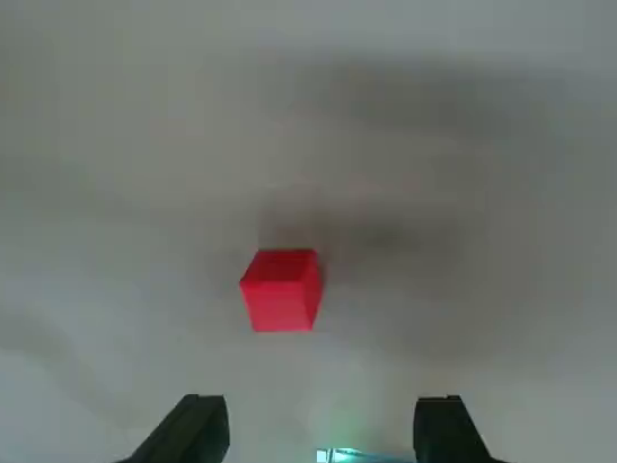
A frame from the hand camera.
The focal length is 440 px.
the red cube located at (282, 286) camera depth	322 mm
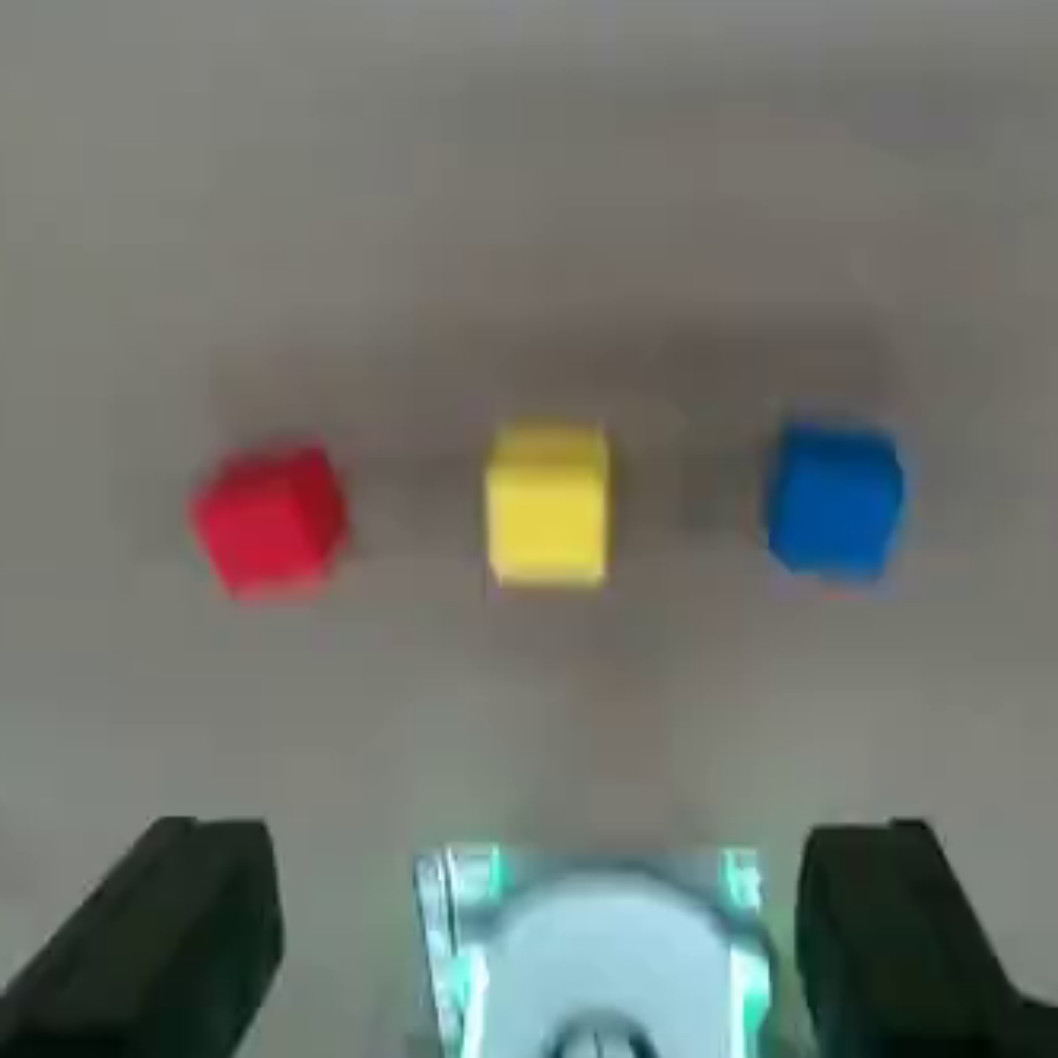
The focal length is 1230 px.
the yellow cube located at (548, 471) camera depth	543 mm
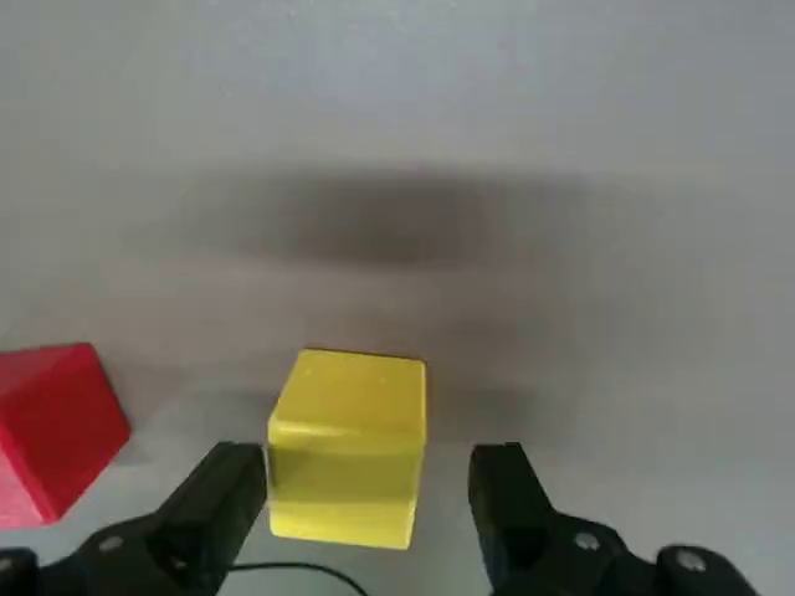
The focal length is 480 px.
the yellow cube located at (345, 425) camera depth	148 mm
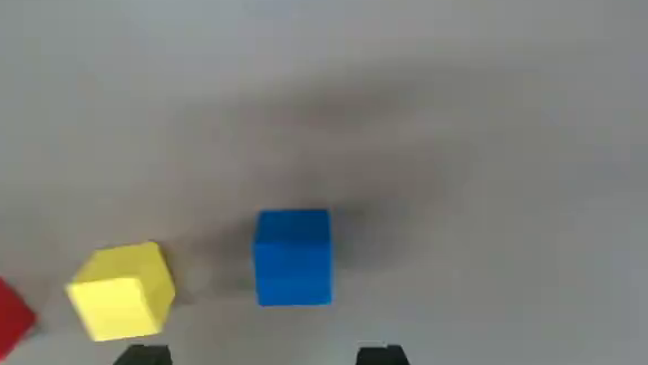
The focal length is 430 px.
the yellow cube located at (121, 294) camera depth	286 mm
